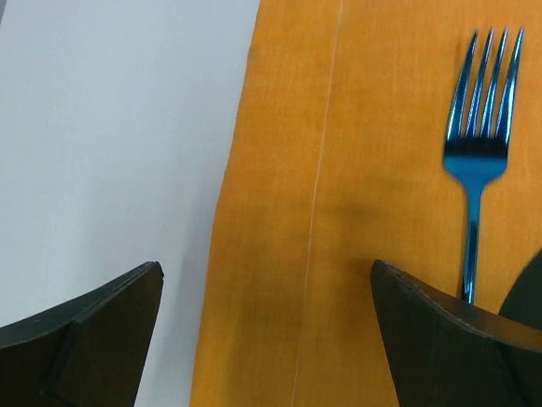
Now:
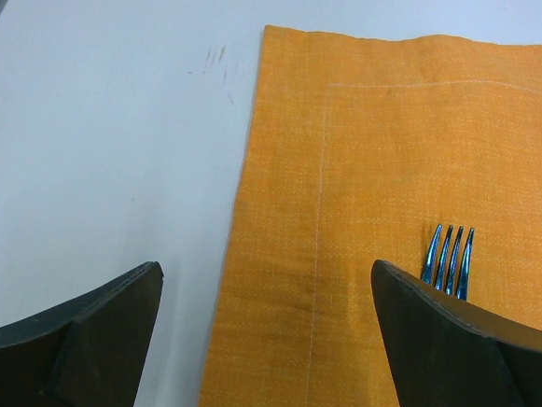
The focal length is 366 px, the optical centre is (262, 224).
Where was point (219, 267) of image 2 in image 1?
[234, 117]
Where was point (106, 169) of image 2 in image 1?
[132, 38]
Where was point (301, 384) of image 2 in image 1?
[309, 221]
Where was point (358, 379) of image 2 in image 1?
[370, 216]
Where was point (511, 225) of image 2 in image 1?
out of view
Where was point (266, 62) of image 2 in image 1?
out of view
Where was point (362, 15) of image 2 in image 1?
out of view
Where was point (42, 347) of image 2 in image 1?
on the gripper
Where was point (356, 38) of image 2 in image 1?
out of view
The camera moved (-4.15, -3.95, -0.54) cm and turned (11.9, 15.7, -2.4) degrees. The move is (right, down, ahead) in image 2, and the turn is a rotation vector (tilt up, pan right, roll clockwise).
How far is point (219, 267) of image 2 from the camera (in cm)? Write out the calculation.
In image 1: (234, 117)
Lens distortion: small
Corrected for the turn = (234, 117) rotated by (-11.9, -15.7, 2.4) degrees = (134, 189)
Shift in x = 134 - 219 = -85 px
Pixels from centre = 134 - 262 = -128 px
Depth = (focal length · move right - pixels from centre · move ahead) / shift = (366 · (-4.15) - (-128) · (-0.54)) / (-85) = (-1518.9 - 69.12) / (-85) = -1588.02 / (-85) = 18.7 cm
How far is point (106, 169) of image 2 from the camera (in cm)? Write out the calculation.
In image 1: (132, 38)
Lens distortion: small
Corrected for the turn = (132, 38) rotated by (-11.9, -15.7, 2.4) degrees = (29, 100)
Shift in x = 29 - 106 = -77 px
Pixels from centre = 29 - 262 = -233 px
Depth = (focal length · move right - pixels from centre · move ahead) / shift = (366 · (-4.15) - (-233) · (-0.54)) / (-77) = (-1518.9 - 125.82) / (-77) = -1644.72 / (-77) = 21.4 cm
